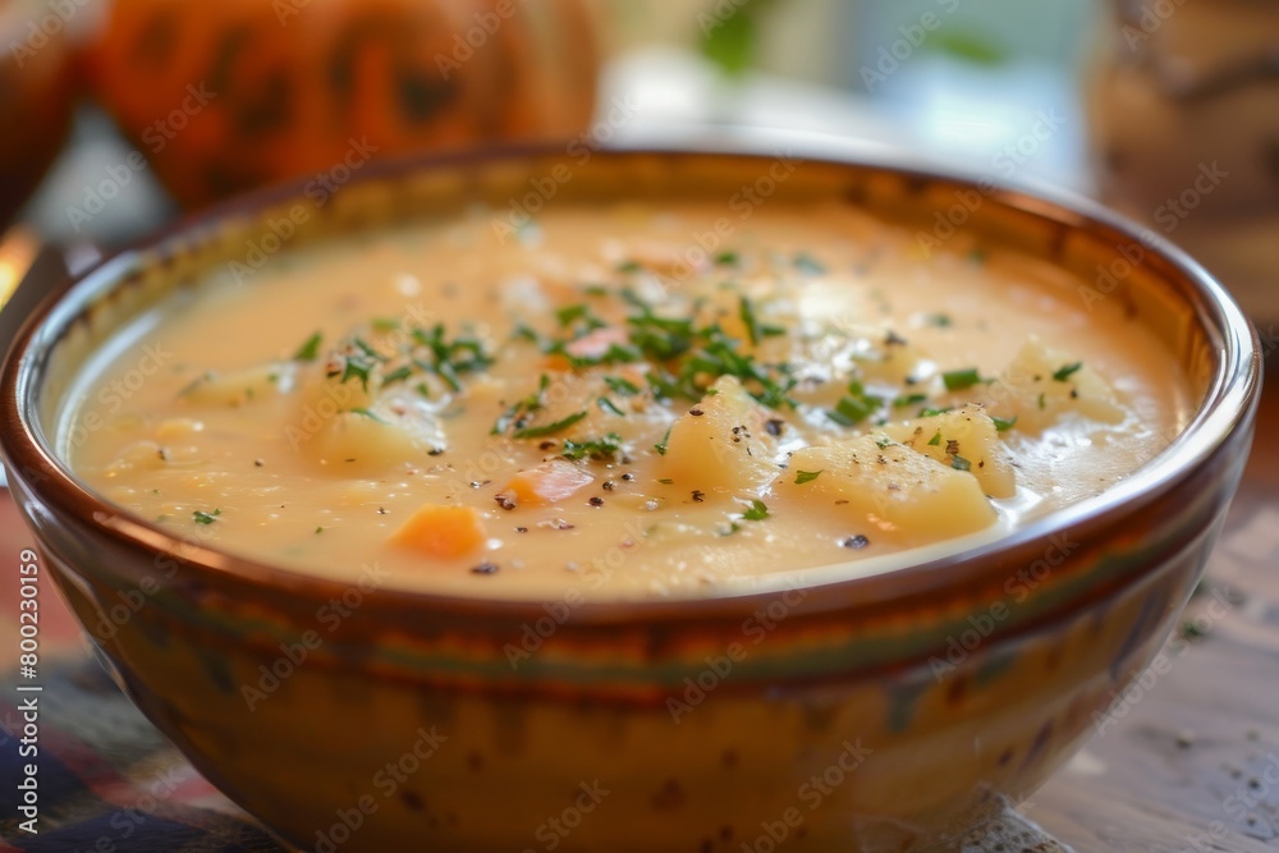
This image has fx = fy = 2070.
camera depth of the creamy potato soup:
265 mm.
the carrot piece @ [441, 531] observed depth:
231 mm.
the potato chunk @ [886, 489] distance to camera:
233 mm.
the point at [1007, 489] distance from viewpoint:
241 mm.
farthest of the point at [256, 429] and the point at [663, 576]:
The point at [256, 429].
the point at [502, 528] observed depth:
235 mm.
